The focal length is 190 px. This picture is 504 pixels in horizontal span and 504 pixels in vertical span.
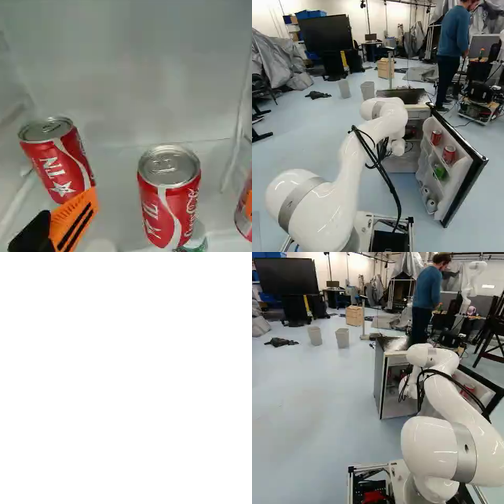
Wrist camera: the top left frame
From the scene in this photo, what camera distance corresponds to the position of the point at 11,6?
0.312m

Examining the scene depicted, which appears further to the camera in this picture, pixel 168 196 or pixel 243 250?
pixel 243 250

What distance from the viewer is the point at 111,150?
39.2 centimetres

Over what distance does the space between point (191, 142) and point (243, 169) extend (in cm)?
12.8

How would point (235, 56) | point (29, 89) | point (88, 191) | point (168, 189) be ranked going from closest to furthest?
1. point (168, 189)
2. point (88, 191)
3. point (235, 56)
4. point (29, 89)

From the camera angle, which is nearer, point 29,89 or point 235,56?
point 235,56

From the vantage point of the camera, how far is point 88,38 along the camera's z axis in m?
0.320

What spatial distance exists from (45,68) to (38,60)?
1.3cm

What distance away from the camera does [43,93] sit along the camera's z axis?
0.362 meters

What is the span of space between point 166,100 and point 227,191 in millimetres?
269

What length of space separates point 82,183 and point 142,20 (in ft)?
0.808

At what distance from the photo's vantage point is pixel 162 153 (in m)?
0.173

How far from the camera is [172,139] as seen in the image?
0.374m

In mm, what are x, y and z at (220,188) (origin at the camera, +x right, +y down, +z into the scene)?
(225, 150, 403)

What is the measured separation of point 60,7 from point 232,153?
38.2cm

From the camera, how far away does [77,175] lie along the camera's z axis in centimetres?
24.6

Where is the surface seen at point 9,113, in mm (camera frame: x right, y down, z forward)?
(-156, -14, 313)

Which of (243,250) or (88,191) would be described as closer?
(88,191)

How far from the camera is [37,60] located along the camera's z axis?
34.0cm

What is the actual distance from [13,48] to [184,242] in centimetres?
35.3

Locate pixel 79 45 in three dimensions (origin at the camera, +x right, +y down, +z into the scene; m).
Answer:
(-0.065, -0.117, 0.325)

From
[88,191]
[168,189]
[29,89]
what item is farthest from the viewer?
[29,89]

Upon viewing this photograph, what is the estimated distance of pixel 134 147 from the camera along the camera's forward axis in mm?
386
